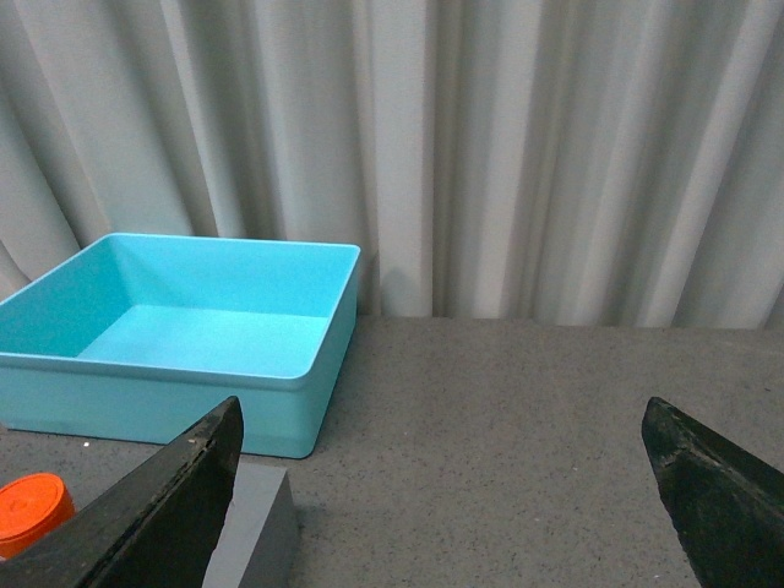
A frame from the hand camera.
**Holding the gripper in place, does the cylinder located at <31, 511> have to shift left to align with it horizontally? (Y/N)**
N.

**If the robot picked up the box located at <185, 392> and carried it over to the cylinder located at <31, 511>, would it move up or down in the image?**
Down.

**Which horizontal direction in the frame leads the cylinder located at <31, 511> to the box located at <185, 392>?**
Right.

